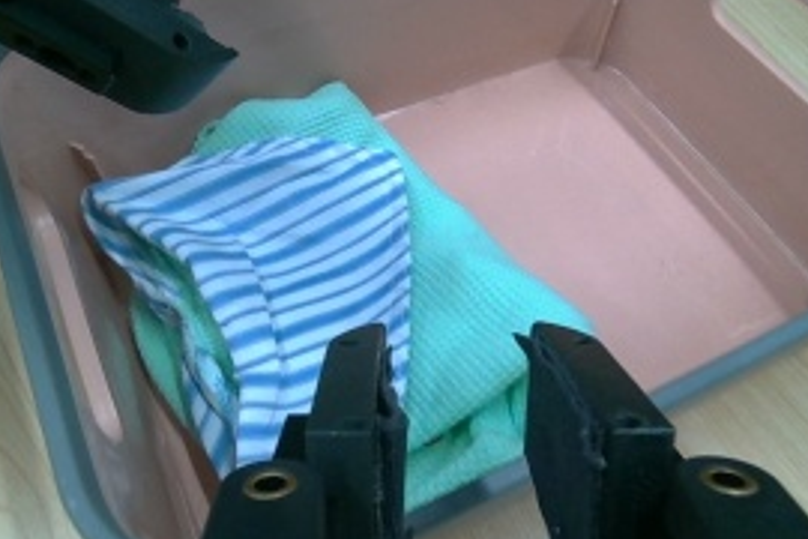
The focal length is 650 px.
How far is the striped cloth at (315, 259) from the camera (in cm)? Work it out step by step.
Real span ≈ 9.3 cm
Edge pixels: (160, 331), (405, 218)
Span in pixels = √((405 - 160)² + (331 - 218)²) = 270 px
Distance from the camera = focal length · real span / span in pixels = 650 · 9.3 / 270 = 22.4 cm
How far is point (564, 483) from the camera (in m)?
0.086
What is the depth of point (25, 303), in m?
0.143
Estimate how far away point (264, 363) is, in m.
0.197
